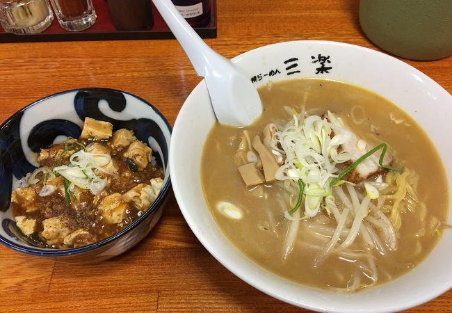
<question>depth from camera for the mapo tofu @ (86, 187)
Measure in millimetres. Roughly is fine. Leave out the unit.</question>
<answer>411</answer>
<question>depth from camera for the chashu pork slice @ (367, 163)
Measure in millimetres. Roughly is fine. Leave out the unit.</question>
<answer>398</answer>
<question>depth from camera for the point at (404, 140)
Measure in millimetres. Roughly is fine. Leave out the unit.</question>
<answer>428</answer>
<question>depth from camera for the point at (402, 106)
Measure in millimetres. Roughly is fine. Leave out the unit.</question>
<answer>443</answer>
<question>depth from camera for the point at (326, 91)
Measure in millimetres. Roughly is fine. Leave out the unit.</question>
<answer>463</answer>
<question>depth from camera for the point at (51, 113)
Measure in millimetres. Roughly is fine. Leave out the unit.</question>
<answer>441</answer>
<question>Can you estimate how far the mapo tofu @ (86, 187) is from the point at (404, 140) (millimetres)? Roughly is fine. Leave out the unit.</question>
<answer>245</answer>
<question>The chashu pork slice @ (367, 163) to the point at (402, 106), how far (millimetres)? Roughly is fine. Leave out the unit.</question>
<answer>75</answer>
